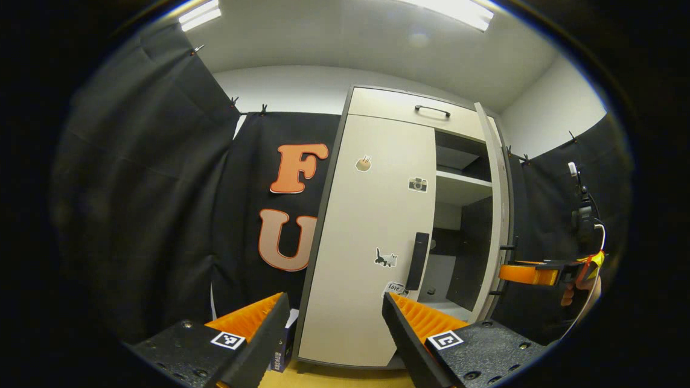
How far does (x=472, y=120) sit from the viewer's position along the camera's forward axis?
492mm

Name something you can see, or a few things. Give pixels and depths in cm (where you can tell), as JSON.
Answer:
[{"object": "black handle", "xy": [433, 110], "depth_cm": 50.6}, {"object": "cabinet", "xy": [399, 104], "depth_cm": 52.3}, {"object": "cat sticker", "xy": [386, 258], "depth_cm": 38.8}, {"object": "box", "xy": [284, 343]}]

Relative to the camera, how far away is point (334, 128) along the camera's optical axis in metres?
0.937

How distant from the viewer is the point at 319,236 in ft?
1.319

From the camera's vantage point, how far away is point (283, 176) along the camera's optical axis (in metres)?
0.853

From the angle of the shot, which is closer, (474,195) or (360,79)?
(474,195)

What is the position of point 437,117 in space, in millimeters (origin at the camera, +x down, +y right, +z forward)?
(-263, 282, 496)

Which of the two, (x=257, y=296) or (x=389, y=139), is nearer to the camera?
(x=389, y=139)

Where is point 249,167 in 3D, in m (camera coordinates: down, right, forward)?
(-0.154, -0.474, 0.867)

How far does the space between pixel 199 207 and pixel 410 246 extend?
80.1cm

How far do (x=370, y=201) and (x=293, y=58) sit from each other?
2.169 metres

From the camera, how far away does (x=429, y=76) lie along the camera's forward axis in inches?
64.19

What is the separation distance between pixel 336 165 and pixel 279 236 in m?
0.519

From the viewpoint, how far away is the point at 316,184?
84.3 cm

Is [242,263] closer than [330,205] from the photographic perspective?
No

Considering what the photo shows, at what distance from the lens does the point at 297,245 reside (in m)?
0.785

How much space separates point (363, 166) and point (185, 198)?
0.653 metres

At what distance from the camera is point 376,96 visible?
54.1 centimetres
